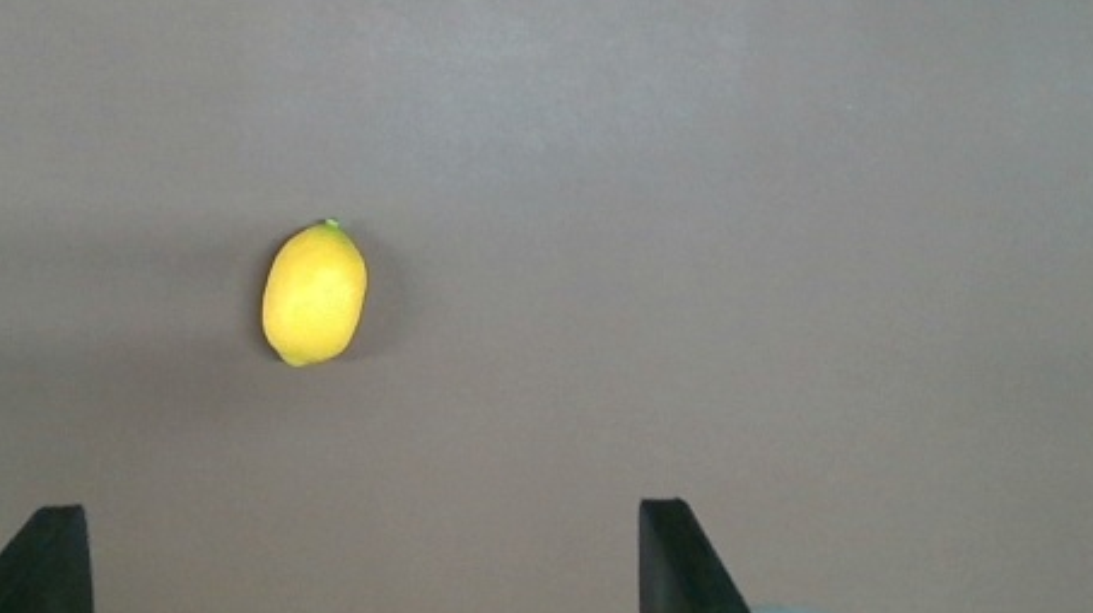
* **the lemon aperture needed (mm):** 59
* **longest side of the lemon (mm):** 83
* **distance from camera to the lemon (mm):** 555
